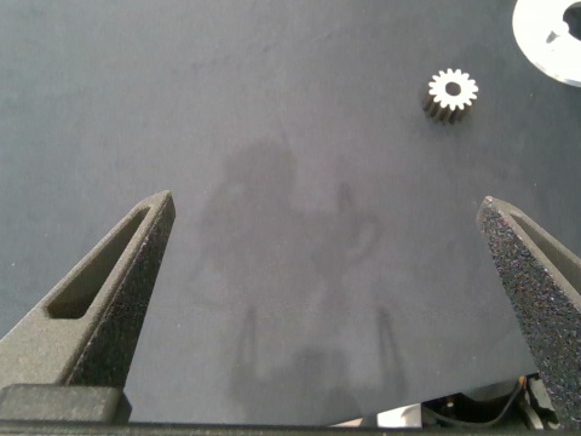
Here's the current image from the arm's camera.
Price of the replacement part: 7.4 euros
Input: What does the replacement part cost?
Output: 7.4 euros
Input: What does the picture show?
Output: A gripper's two dark jaws are held open above a dark grey surface with a small gear and part of a pale round object with a hole on it.
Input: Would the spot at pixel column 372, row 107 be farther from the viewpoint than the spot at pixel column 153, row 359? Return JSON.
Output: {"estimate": true}
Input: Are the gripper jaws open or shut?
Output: Open
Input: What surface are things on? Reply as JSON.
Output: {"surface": "flat, dark grey"}
